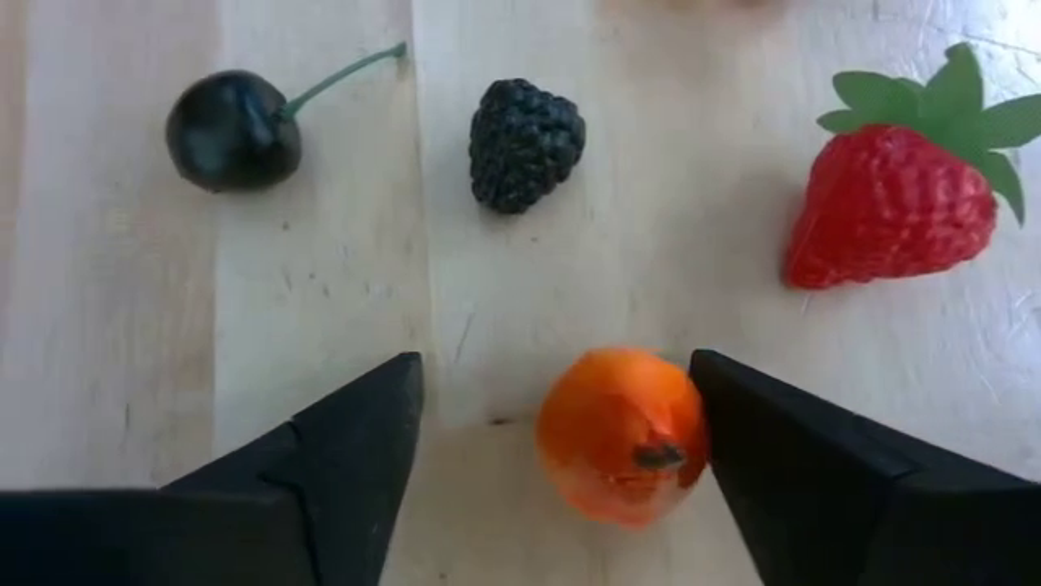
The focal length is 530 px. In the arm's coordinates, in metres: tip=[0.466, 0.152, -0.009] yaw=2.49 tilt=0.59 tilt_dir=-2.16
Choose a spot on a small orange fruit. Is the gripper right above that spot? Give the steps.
Small orange fruit: at (622, 438)
Spot straight below the gripper: (569, 379)
Offset right in the image ≈ 0.006 m
Offset up in the image ≈ -0.010 m
Image right, in the arm's axes = (cos(yaw), sin(yaw)) = (cos(2.49), sin(2.49)) = (-0.795, 0.606)
Image up, in the arm's axes = (-sin(yaw), cos(yaw)) = (-0.606, -0.795)
Move = offset right × image right + offset up × image up = 0.006 × (-0.795, 0.606) + (-0.010) × (-0.606, -0.795) = (0.001, 0.012) m
Target = tip + move = (0.466, 0.152) + (0.001, 0.012) = (0.467, 0.164) m
Length of the move = √(0.001² + 0.012²) = 0.012 m
Lined up (within 0.02 m)? 0.012 < 0.02, so yes
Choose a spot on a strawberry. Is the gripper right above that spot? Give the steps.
Strawberry: at (887, 199)
Spot straight below the gripper: (569, 379)
Offset right in the image ≈ 0.056 m
Offset up in the image ≈ 0.030 m
Image right, in the arm's axes = (cos(yaw), sin(yaw)) = (cos(2.49), sin(2.49)) = (-0.795, 0.606)
Image up, in the arm's axes = (-sin(yaw), cos(yaw)) = (-0.606, -0.795)
Move = offset right × image right + offset up × image up = 0.056 × (-0.795, 0.606) + 0.030 × (-0.606, -0.795) = (-0.063, 0.010) m
Target = tip + move = (0.466, 0.152) + (-0.063, 0.010) = (0.403, 0.162) m
Length of the move = √((-0.063)² + 0.010²) = 0.064 m
Lined up (within 0.02 m)? 0.064 ≥ 0.02, so no
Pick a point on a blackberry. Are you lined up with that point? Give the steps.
Blackberry: at (526, 145)
Spot straight below the gripper: (569, 379)
Offset right in the image ≈ -0.008 m
Offset up in the image ≈ 0.044 m
Image right, in the arm's axes = (cos(yaw), sin(yaw)) = (cos(2.49), sin(2.49)) = (-0.795, 0.606)
Image up, in the arm's axes = (-sin(yaw), cos(yaw)) = (-0.606, -0.795)
Move = offset right × image right + offset up × image up = -0.008 × (-0.795, 0.606) + 0.044 × (-0.606, -0.795) = (-0.020, -0.040) m
Target = tip + move = (0.466, 0.152) + (-0.020, -0.040) = (0.446, 0.112) m
Length of the move = √((-0.020)² + (-0.040)²) = 0.045 m
Lined up (within 0.02 m)? 0.045 ≥ 0.02, so no
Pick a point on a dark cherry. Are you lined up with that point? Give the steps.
Dark cherry: at (233, 132)
Spot straight below the gripper: (569, 379)
Offset right in the image ≈ -0.063 m
Offset up in the image ≈ 0.044 m
Image right, in the arm's axes = (cos(yaw), sin(yaw)) = (cos(2.49), sin(2.49)) = (-0.795, 0.606)
Image up, in the arm's axes = (-sin(yaw), cos(yaw)) = (-0.606, -0.795)
Move = offset right × image right + offset up × image up = -0.063 × (-0.795, 0.606) + 0.044 × (-0.606, -0.795) = (0.023, -0.073) m
Target = tip + move = (0.466, 0.152) + (0.023, -0.073) = (0.489, 0.079) m
Length of the move = √(0.023² + (-0.073)²) = 0.077 m
Lined up (within 0.02 m)? 0.077 ≥ 0.02, so no
